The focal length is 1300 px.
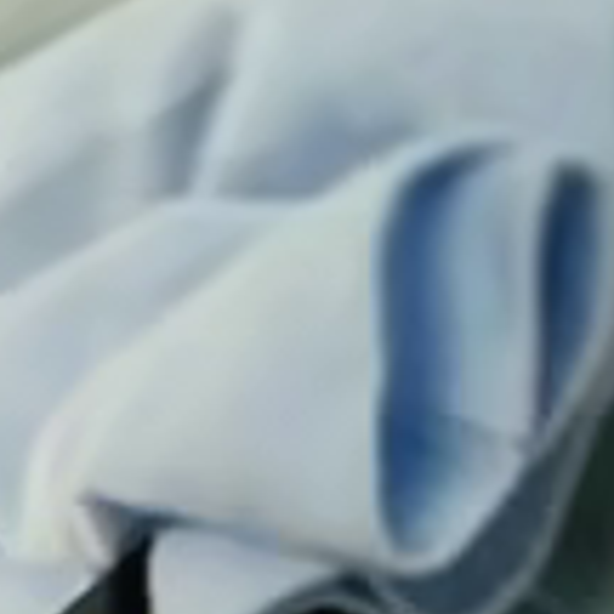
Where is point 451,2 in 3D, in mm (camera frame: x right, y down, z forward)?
(17, -36, 156)

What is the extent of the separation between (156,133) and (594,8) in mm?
76

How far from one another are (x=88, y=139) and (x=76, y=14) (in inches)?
0.79

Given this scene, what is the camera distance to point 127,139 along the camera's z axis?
7.93 inches

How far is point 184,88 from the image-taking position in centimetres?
19.0

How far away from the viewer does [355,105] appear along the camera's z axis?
0.549 ft

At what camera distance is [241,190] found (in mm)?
186

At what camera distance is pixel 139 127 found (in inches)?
7.82

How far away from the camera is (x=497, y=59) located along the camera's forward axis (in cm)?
15.3

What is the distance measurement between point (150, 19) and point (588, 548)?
0.317ft

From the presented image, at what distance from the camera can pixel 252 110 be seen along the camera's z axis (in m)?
0.181

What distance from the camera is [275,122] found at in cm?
17.7

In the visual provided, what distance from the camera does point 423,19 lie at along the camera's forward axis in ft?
0.520

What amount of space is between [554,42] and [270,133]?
4.6cm

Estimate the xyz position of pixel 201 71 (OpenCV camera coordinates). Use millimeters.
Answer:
(-15, -34, 187)

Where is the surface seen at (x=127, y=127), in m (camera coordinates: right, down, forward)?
(-0.028, -0.028, 0.201)
